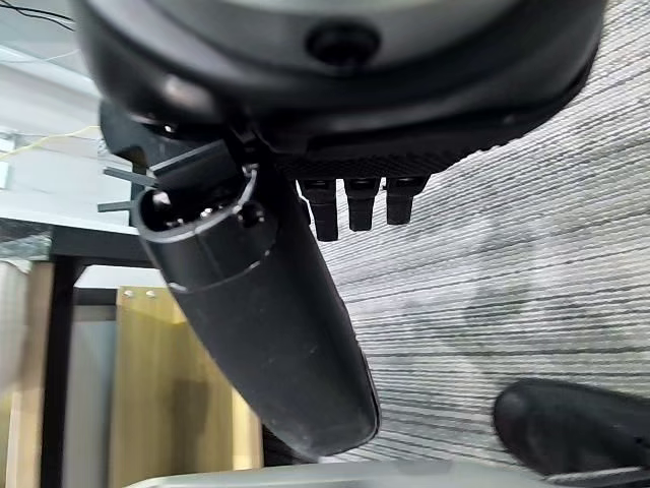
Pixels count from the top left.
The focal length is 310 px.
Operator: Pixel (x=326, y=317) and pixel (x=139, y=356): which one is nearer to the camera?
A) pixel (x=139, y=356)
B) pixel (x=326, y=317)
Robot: B)
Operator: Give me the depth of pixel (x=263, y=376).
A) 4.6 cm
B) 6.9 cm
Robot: B)
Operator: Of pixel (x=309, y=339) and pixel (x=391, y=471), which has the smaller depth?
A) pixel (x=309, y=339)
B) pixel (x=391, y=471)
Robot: A)
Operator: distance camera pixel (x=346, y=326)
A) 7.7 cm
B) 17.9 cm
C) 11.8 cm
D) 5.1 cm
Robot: A)
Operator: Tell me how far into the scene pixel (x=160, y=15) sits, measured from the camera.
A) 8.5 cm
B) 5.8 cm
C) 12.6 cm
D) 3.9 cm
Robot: D)
